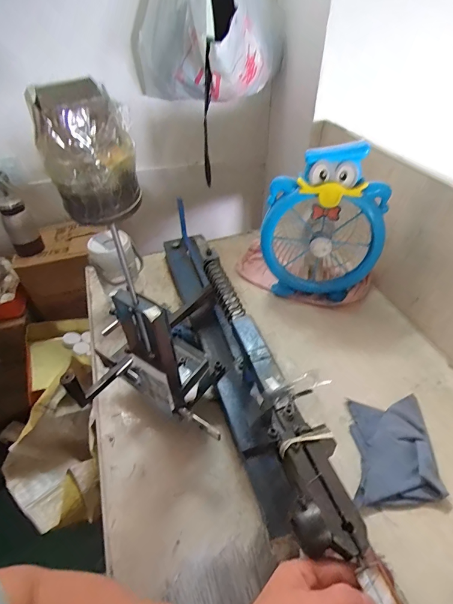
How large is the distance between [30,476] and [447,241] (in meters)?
0.84

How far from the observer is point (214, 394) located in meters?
0.60

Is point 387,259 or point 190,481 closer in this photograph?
point 190,481

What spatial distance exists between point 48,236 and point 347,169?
91.5 centimetres

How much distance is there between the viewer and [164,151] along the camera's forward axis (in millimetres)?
1122

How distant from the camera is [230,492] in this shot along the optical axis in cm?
47.5

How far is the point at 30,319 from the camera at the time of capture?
111.7 centimetres

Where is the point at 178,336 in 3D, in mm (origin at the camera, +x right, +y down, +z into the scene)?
(-92, 66, 663)

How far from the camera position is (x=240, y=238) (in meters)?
0.89

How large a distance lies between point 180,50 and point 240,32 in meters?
0.14

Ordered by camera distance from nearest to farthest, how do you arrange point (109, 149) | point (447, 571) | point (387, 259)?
point (109, 149) → point (447, 571) → point (387, 259)

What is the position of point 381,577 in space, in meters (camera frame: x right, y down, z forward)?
(0.128, 0.227, 0.286)

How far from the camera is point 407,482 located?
18.34 inches

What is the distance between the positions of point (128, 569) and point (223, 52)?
837 millimetres

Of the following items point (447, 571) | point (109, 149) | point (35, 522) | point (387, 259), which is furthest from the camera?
point (387, 259)

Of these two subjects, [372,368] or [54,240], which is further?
[54,240]

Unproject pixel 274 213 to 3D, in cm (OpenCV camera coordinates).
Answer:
(9.2, -16.8, 65.8)

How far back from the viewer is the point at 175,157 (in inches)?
45.84

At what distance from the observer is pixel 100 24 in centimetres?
85.5

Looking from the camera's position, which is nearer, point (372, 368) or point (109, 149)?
point (109, 149)

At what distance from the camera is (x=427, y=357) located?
630mm

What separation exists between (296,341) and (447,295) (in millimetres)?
270

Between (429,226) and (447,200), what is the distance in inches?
2.25
